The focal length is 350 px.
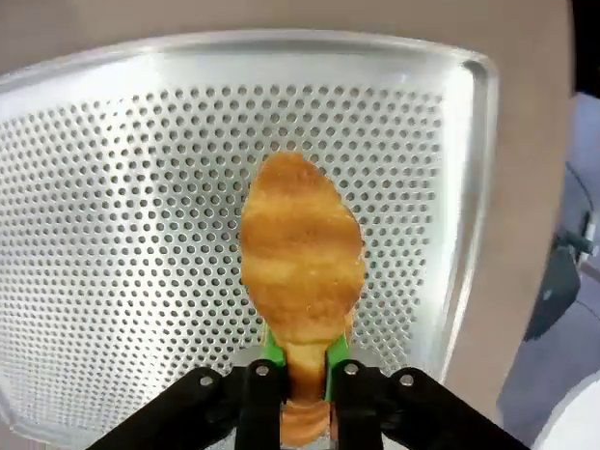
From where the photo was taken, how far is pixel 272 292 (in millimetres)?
108

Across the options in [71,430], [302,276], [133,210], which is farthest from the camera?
[71,430]

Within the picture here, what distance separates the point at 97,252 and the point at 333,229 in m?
0.15

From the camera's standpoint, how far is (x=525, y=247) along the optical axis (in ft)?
0.70

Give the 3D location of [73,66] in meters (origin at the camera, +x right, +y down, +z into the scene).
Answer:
(-0.122, -0.086, 0.147)

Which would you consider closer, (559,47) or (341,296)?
(341,296)

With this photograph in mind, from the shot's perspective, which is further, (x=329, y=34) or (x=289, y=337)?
(x=329, y=34)

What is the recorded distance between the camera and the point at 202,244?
7.49 inches

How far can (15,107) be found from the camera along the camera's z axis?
151mm

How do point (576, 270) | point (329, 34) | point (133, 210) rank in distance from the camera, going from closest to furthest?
point (329, 34), point (133, 210), point (576, 270)

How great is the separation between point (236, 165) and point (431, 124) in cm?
10.9

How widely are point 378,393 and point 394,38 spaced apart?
0.16 meters

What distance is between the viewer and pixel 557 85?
178mm

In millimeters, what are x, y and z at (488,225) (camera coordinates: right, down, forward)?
(123, 0, 205)

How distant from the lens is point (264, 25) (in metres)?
0.16

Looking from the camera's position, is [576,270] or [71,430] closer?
[71,430]

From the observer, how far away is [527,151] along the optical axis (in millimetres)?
191

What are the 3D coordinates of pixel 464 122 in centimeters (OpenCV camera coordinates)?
(9.5, -6.0, 18.1)

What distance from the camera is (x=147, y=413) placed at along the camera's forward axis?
0.08 m

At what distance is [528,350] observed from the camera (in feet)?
4.69

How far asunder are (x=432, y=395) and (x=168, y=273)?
161 millimetres

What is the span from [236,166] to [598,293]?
2062 mm

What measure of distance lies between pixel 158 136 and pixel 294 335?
0.415 ft
